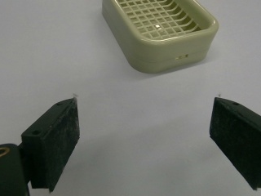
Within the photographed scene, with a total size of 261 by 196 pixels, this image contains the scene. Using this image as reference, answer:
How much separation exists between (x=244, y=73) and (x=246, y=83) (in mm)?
13

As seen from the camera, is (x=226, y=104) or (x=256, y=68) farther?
(x=256, y=68)

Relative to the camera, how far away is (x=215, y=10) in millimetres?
239

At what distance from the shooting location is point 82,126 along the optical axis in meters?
0.133

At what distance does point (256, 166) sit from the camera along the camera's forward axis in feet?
0.229

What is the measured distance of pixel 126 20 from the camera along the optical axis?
0.156 meters

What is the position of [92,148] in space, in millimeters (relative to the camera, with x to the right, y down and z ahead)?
(-27, 36, 124)

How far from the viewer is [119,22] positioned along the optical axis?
0.167 m

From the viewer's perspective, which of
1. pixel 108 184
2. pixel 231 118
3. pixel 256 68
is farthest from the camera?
pixel 256 68

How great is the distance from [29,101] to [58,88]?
0.082 feet

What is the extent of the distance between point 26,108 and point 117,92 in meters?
0.073

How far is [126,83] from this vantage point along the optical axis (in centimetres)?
15.9

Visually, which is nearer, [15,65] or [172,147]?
[172,147]

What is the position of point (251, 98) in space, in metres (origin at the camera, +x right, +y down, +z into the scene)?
(0.108, 0.000, 0.159)

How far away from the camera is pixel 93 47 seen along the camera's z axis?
0.182m

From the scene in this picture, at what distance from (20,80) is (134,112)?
104mm

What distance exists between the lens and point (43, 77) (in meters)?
0.155

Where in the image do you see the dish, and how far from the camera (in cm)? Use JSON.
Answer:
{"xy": [159, 30], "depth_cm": 17.6}
